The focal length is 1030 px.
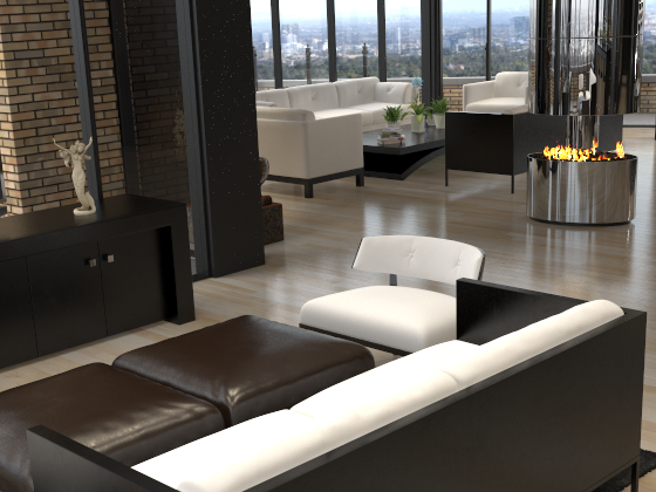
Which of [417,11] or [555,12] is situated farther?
[417,11]

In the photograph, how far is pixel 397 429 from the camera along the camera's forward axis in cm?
278

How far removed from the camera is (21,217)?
19.6 feet

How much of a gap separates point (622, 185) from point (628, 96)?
70 cm

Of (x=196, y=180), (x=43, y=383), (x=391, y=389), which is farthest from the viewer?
(x=196, y=180)

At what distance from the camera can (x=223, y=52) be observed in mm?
7147

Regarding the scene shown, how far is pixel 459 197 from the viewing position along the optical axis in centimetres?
994

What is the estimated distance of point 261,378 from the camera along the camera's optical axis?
4036mm

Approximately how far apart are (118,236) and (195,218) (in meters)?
1.43

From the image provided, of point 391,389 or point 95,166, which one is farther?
point 95,166

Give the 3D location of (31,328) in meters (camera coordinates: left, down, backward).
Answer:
(1.64, 0.46, -5.64)

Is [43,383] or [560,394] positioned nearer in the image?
[560,394]

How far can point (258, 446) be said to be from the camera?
2580 mm

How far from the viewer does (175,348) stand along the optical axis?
437 centimetres

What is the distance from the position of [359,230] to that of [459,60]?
7.01 m

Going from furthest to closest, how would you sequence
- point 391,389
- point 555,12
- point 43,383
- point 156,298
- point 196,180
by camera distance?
point 555,12 > point 196,180 > point 156,298 > point 43,383 > point 391,389

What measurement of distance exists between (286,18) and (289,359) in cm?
943

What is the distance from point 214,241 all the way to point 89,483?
4687 mm

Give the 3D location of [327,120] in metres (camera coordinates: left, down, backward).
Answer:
(0.01, -1.23, -10.25)

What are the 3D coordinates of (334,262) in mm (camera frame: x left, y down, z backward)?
(-46, 128, -7655)

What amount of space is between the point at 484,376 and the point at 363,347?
1.32 metres

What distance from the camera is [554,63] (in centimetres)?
832

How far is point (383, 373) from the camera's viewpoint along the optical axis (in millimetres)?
3879
